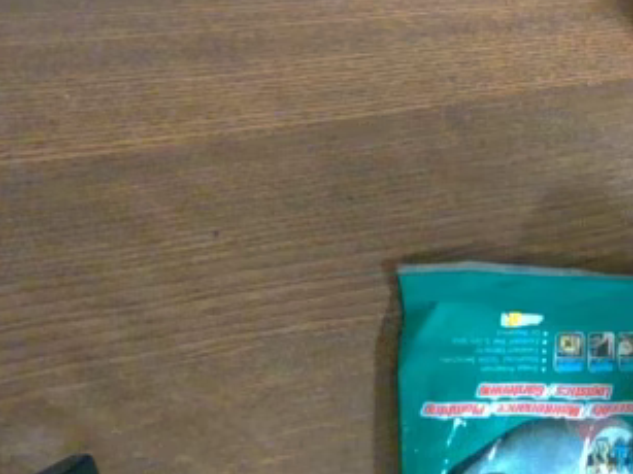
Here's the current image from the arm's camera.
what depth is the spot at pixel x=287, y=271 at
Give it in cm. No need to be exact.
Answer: 34
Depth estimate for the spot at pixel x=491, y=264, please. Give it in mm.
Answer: 344
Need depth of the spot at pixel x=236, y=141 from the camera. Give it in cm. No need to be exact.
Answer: 35
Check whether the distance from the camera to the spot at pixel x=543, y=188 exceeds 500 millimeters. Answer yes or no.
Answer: No.
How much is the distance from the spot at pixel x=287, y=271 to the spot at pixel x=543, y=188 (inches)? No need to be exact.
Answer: 6
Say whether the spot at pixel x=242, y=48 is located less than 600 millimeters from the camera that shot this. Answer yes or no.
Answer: Yes.
